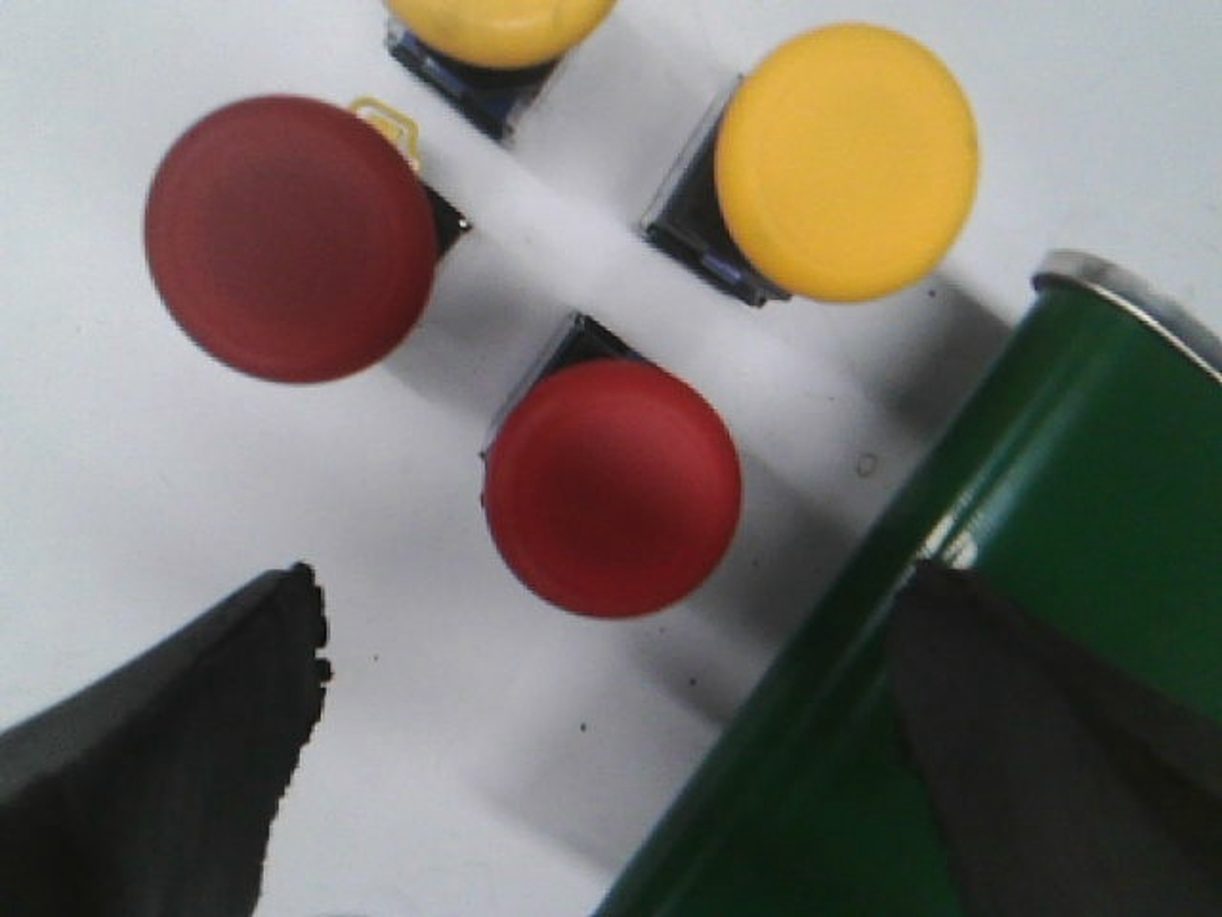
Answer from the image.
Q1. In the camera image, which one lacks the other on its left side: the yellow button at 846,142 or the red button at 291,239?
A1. the red button

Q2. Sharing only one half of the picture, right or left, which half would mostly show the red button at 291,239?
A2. left

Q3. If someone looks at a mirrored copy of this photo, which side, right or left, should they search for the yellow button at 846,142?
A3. left

